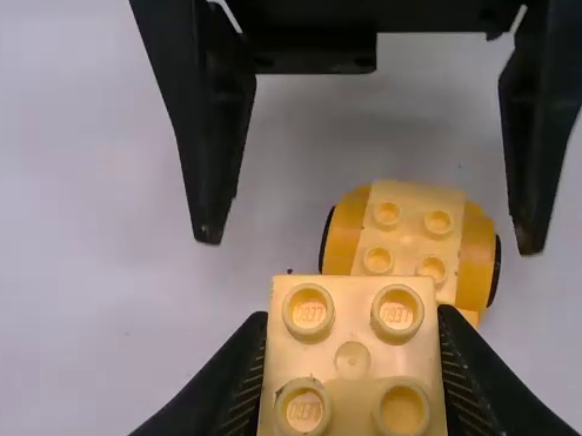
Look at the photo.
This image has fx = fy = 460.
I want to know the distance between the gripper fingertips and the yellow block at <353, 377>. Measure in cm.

approx 1.5 cm

